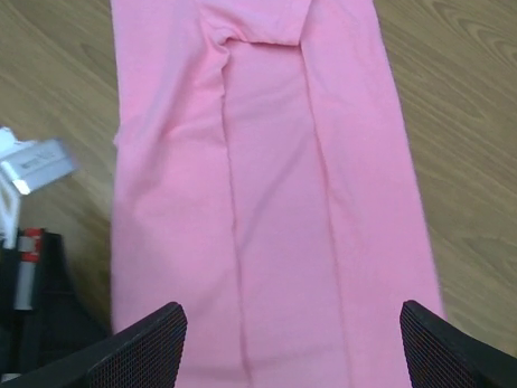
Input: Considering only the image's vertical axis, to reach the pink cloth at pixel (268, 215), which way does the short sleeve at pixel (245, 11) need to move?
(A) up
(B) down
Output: B
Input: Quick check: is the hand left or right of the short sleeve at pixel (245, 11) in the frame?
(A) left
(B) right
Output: B
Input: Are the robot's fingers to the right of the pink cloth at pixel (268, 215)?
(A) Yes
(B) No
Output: A
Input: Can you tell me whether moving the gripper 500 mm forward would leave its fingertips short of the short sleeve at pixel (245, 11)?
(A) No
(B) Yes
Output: A
